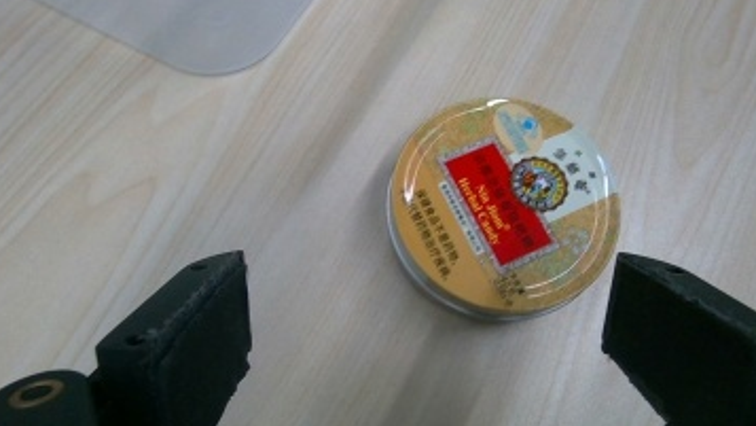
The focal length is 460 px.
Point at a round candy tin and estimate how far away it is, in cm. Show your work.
Location: (505, 196)
Opposite edges: (388, 208), (619, 208)
Apparent size = 619 - 388 = 231 px
Actual size ~ 7.1 cm
Depth = focal length * actual size / apparent size = 460 * 7.1 / 231 = 14.1 cm
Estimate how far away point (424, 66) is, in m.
0.181
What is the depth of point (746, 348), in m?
0.065
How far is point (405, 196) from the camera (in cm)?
13.8
